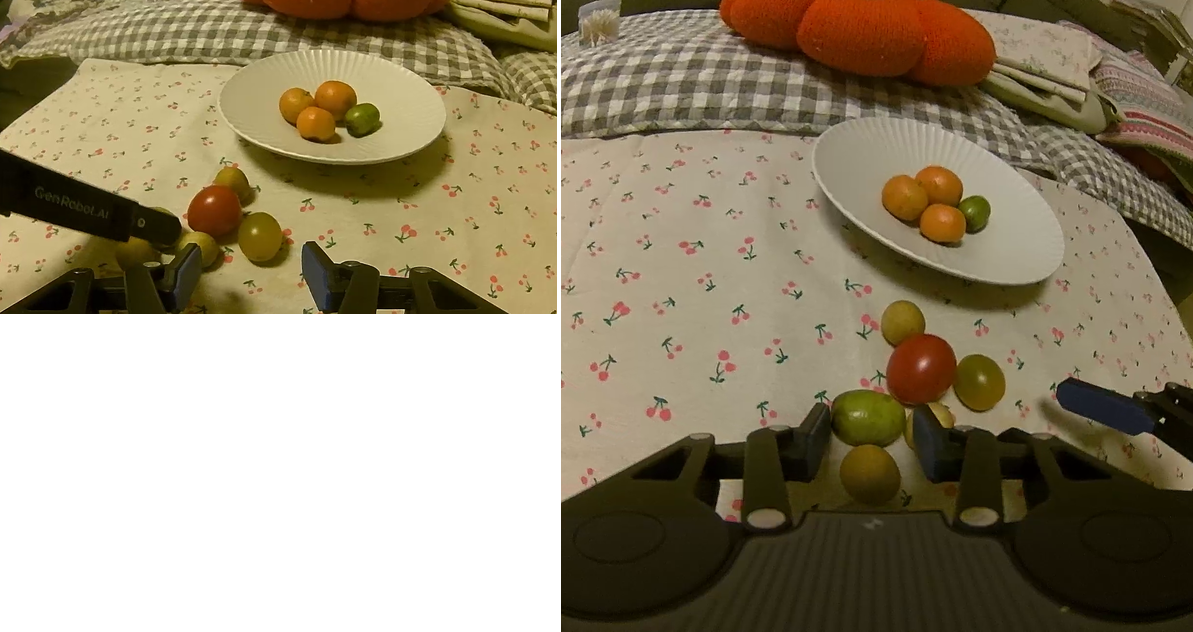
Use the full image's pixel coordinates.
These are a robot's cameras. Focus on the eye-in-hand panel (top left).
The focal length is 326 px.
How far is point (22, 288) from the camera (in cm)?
19.2
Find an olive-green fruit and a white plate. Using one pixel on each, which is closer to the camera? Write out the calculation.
Olive-green fruit: pixel (260, 235), depth: about 20.1 cm
White plate: pixel (406, 88), depth: about 30.7 cm
Compare the depths: 20.1 < 30.7
Closer to the camera: olive-green fruit
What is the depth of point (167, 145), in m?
0.310
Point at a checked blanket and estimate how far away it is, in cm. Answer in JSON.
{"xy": [210, 23], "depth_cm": 46.0}
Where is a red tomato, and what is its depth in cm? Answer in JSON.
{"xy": [215, 210], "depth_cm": 21.3}
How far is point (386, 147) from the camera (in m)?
0.247
